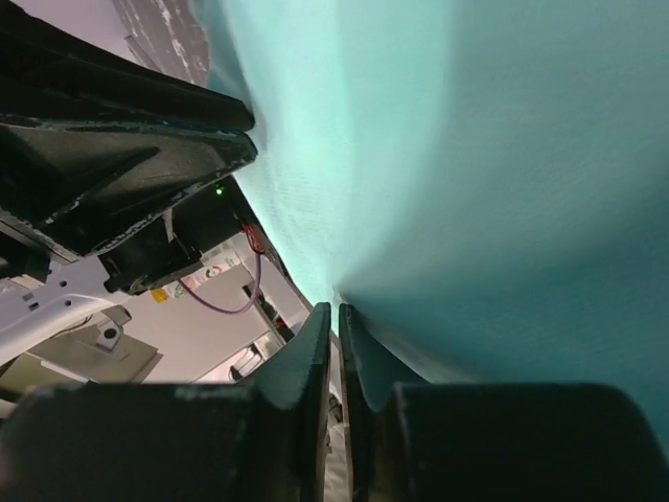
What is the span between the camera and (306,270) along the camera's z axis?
17.2 cm

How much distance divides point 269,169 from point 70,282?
12.15 inches

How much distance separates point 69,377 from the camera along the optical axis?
697 mm

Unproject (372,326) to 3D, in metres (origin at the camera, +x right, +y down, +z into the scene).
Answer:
(0.011, 0.024, 0.137)

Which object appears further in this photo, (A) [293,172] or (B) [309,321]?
(A) [293,172]

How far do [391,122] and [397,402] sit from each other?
0.079 m

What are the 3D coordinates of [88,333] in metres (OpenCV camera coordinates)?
(-0.547, 0.169, 0.886)

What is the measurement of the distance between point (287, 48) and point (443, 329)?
0.305ft

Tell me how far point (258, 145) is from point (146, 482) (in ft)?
0.498

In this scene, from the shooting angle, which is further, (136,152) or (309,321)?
(136,152)

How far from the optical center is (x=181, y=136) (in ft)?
0.468

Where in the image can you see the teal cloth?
(502,157)

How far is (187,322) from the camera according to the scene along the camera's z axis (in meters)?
2.355

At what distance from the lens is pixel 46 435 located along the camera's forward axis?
1.24 inches

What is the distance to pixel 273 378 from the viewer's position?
0.079 meters

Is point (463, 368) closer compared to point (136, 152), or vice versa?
point (463, 368)

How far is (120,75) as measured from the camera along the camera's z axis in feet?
0.479

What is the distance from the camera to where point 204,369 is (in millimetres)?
2293
